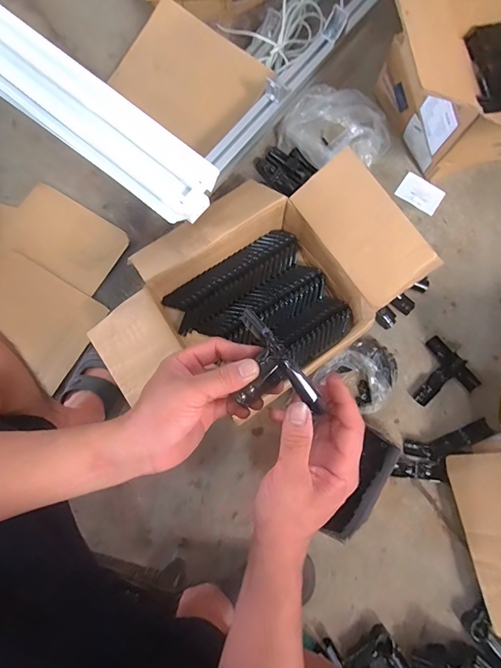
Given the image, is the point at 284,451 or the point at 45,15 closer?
the point at 284,451

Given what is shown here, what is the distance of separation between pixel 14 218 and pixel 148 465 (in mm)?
764

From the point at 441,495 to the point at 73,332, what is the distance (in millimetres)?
800

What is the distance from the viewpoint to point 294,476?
301mm

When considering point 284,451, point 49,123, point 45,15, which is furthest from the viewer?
point 45,15

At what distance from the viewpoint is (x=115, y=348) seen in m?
0.662

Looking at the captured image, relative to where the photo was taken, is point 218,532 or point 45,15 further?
point 45,15

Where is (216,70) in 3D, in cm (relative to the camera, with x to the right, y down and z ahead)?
(-7.9, -60.3, 86.6)

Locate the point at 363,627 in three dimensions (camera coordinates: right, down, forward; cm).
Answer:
(20.3, 52.7, 67.8)

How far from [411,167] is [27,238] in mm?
883

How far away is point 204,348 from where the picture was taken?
1.208 feet

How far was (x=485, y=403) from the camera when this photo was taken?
29.74 inches

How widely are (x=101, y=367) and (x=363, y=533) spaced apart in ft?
1.934

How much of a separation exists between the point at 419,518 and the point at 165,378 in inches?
25.00

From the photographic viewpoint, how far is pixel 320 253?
29.31 inches

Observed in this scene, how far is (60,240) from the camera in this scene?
2.713ft

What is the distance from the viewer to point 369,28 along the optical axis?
3.146 ft

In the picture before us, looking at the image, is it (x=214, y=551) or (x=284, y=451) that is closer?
(x=284, y=451)

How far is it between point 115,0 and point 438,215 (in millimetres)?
976

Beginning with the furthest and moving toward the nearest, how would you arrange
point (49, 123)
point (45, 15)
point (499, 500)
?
point (45, 15) → point (49, 123) → point (499, 500)

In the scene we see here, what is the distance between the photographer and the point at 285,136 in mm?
865

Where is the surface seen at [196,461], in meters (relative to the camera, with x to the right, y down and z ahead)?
(-0.106, 0.252, 0.746)

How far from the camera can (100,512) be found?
2.373 ft
